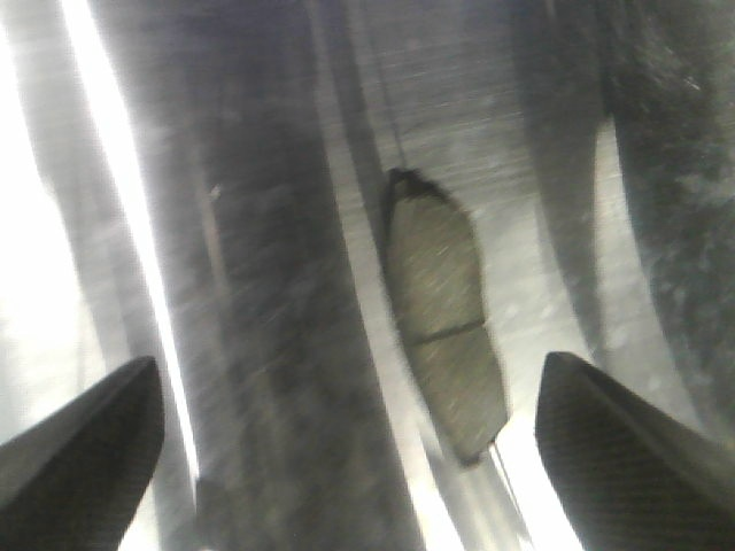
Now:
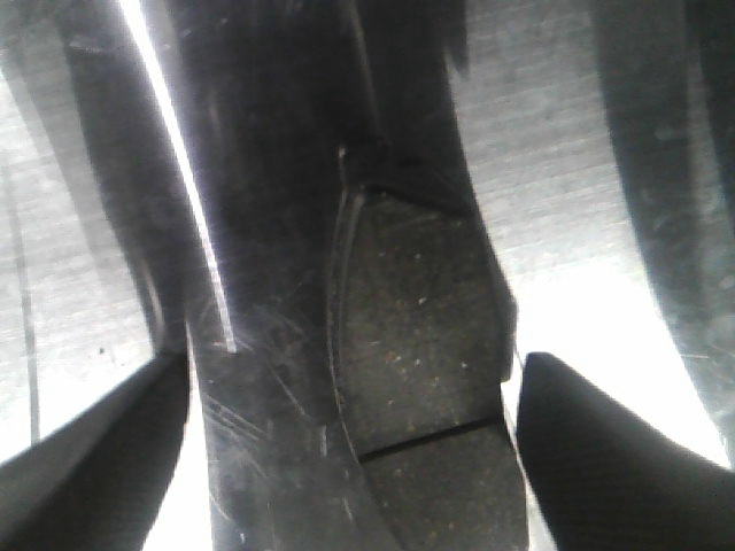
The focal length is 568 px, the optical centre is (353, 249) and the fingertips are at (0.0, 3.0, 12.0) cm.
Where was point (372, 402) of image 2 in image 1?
[421, 306]
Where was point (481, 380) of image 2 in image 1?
[478, 295]
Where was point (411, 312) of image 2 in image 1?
[440, 254]
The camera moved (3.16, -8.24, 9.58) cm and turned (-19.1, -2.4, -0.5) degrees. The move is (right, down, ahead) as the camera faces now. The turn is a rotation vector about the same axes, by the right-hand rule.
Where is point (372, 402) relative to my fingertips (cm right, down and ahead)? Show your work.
Match in image 1: (421, 306)
Lens distortion: small
Corrected for the turn = (421, 306) rotated by (19.1, 2.4, 0.5) degrees = (448, 114)
Shift in y = 114 − 402 = -288 px
Pixels from centre = 114 − 249 = -135 px
Depth = (focal length × move down − pixels from centre × move ahead) / shift = (568 × (-8.24) − (-135) × 9.58) / (-288) = (-4680.32 − (-1293.3)) / (-288) = -3387.02 / (-288) = 11.8 cm
Right of the camera = (x − centre x) × depth / focal length = (372 − 353) × 11.8 / 568 = 0.4 cm
Down from the camera = (y − centre y) × depth / focal length = (402 − 249) × 11.8 / 568 = 3.2 cm
Offset = (right, down, depth) − fingertips = (0.4, 3.2, 11.8) − (0.0, 3.0, 12.0) = (0.4, 0.2, -0.2) cm
Would closing now pinch that exact spot? yes
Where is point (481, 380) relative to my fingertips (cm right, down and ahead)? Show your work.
Match in image 1: (478, 295)
Lens distortion: small
Corrected for the turn = (478, 295) rotated by (19.1, 2.4, 0.5) degrees = (508, 103)
Shift in y = 103 − 380 = -277 px
Pixels from centre = 103 − 249 = -146 px
Depth = (focal length × move down − pixels from centre × move ahead) / shift = (568 × (-8.24) − (-146) × 9.58) / (-277) = (-4680.32 − (-1398.68)) / (-277) = -3281.64 / (-277) = 11.8 cm
Right of the camera = (x − centre x) × depth / focal length = (481 − 353) × 11.8 / 568 = 2.7 cm
Down from the camera = (y − centre y) × depth / focal length = (380 − 249) × 11.8 / 568 = 2.7 cm
Offset = (right, down, depth) − fingertips = (2.7, 2.7, 11.8) − (0.0, 3.0, 12.0) = (2.7, -0.3, -0.2) cm
Would closing now pinch that exact spot? maybe
